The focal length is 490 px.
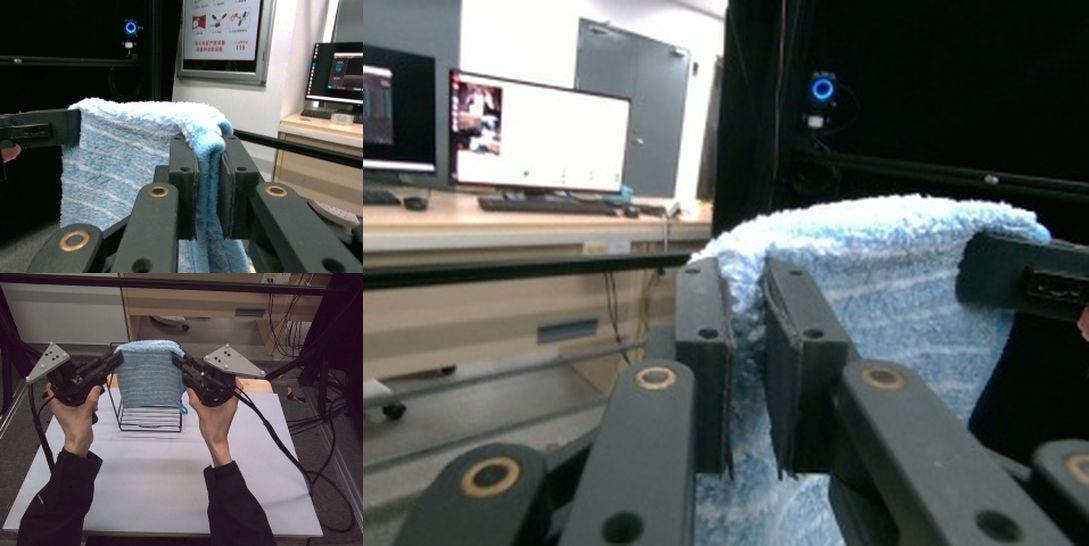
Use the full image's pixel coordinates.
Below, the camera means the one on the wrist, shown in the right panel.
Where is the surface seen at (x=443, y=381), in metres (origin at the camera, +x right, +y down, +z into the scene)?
(-1.093, 0.417, 1.819)

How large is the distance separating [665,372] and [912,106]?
1.424 meters

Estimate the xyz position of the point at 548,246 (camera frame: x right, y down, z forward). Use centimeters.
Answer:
(-52.5, -7.6, 141.2)

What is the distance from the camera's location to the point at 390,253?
3.700 ft

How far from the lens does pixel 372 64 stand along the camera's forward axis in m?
1.327

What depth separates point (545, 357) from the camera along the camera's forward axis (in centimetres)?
211.9

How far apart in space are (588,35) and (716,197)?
3.662m

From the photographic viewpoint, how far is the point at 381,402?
1496 mm

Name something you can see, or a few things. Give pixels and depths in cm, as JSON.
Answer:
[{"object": "wooden desk", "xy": [380, 228], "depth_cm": 111.2}, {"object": "towel", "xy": [876, 283], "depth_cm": 14.6}]

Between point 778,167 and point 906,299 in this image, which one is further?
point 778,167

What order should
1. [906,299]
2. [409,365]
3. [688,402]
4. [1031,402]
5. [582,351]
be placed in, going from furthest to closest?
1. [582,351]
2. [409,365]
3. [1031,402]
4. [906,299]
5. [688,402]

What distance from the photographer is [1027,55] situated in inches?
44.57

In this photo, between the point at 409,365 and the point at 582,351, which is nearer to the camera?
the point at 409,365

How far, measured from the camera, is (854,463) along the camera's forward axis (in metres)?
0.073

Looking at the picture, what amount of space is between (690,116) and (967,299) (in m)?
5.581

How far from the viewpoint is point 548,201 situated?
1.640m

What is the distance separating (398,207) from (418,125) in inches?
12.61

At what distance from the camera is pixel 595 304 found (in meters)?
1.616
